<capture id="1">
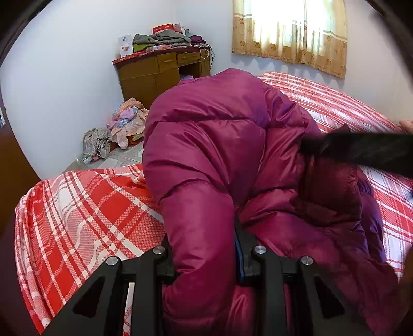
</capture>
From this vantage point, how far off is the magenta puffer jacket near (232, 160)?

~11.2 cm.

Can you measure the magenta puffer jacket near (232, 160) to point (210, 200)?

~3.7 cm.

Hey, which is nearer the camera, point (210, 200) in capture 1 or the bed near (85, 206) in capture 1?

Point (210, 200) in capture 1.

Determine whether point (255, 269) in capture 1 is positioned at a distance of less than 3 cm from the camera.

No.

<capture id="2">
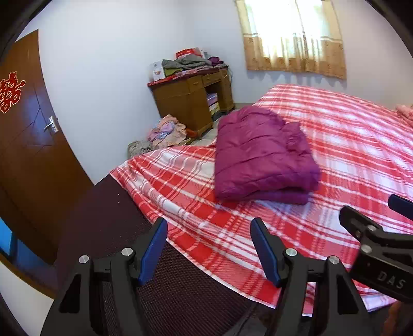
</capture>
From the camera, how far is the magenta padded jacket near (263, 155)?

~27.4 cm.

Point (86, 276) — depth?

~4.9 cm.

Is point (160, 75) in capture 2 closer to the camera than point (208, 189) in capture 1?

No.

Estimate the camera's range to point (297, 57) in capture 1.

~124.3 cm.

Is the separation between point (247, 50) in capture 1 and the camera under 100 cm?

No.

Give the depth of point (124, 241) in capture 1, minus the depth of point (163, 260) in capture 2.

-11.0 cm.

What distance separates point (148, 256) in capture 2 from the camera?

~7.5 cm.

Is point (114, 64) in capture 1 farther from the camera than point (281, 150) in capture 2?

Yes.

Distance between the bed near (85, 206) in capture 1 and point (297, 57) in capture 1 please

~218.1 cm.

